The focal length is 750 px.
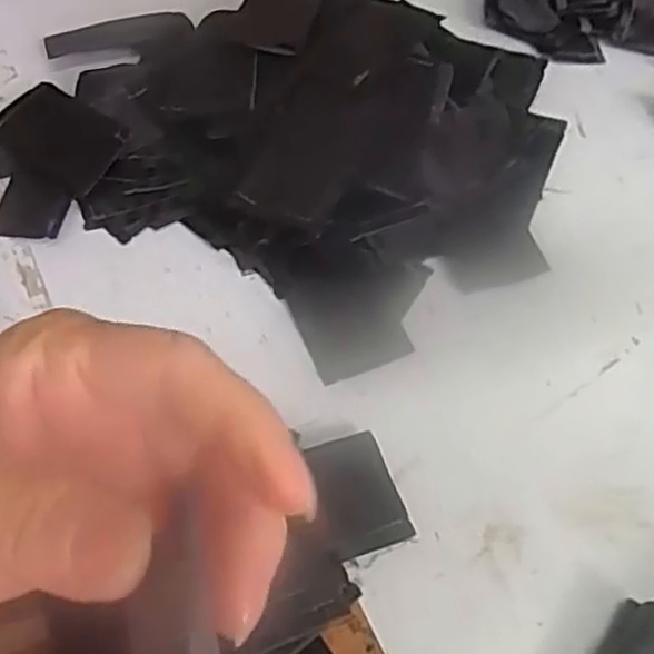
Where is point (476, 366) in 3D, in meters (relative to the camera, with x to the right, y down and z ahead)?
(0.080, 0.019, 0.440)

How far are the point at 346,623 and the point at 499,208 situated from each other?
0.864 feet

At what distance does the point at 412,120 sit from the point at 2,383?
344 mm

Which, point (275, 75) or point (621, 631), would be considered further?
point (275, 75)

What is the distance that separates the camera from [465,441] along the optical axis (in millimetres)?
418

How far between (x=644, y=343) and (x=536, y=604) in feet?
0.536

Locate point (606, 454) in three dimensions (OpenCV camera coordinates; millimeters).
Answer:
(141, 62, 424)

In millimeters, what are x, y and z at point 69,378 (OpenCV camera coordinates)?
(-57, 11, 162)

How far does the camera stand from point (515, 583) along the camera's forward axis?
38.6 cm

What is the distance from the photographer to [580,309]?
1.518 ft

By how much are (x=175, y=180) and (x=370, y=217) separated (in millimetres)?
127

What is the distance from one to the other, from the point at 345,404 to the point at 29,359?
0.265 metres

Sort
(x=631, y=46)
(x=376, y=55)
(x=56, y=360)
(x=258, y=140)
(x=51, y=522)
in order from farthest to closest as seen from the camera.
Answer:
(x=631, y=46)
(x=376, y=55)
(x=258, y=140)
(x=56, y=360)
(x=51, y=522)

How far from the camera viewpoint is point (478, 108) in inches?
20.43

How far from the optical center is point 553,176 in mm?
509

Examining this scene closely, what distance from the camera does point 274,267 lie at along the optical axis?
45.1 cm

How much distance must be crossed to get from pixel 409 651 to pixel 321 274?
0.659ft

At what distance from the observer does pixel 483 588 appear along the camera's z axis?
1.254 ft

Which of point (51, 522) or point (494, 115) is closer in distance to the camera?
point (51, 522)

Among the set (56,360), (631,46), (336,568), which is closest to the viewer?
(56,360)

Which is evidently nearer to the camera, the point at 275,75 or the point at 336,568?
the point at 336,568

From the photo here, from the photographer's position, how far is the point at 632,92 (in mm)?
568

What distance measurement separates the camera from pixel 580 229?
49.3 cm
